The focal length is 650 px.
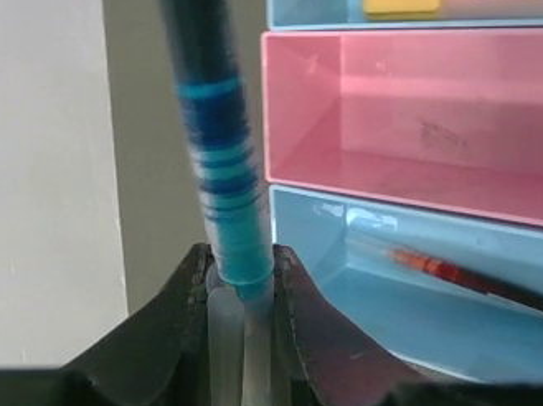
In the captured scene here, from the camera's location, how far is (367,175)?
0.322 metres

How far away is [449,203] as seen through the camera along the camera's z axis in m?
0.276

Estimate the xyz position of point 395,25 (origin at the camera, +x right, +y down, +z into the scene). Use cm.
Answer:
(5.1, -7.3, 26.5)

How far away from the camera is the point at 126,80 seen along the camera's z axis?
1.579ft

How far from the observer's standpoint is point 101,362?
0.081m

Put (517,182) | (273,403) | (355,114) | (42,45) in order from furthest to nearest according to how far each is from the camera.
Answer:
(42,45), (355,114), (517,182), (273,403)

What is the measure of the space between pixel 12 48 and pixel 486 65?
30.6 centimetres

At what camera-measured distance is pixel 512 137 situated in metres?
0.316

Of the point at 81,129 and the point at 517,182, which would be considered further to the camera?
the point at 81,129

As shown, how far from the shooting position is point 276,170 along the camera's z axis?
1.071ft

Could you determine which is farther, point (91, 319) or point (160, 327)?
point (91, 319)

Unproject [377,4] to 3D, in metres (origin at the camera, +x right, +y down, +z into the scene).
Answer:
(0.052, -0.099, 0.321)

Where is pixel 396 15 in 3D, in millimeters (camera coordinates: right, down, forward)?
(62, -93, 318)

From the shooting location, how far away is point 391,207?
0.286m

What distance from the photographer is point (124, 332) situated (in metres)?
0.093

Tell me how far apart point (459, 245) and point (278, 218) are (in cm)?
9.8

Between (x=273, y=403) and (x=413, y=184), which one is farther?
(x=413, y=184)

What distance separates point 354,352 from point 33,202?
416 millimetres

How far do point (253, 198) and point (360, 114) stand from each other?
27.0cm

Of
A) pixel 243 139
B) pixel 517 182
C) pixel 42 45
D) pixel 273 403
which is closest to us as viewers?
pixel 243 139

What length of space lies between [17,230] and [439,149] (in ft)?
0.971

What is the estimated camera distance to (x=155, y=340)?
0.090 meters

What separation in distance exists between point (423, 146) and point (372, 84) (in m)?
0.043
